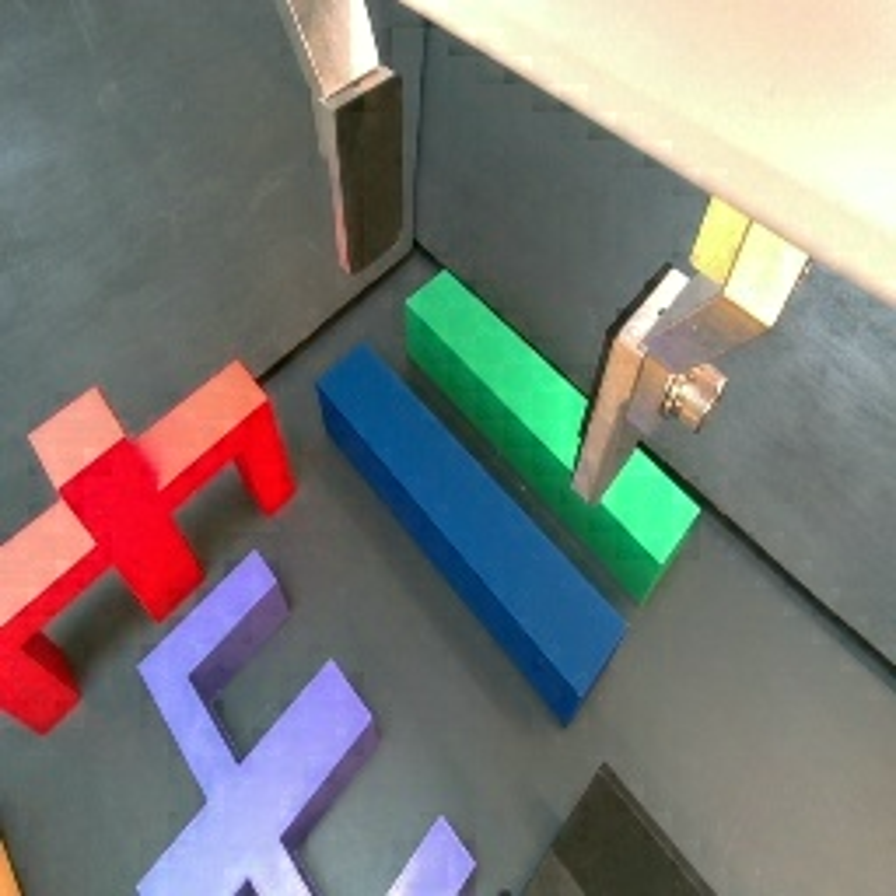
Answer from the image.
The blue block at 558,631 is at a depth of 26 centimetres.
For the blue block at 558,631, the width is 5 centimetres.
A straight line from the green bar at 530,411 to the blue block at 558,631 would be 10 centimetres long.
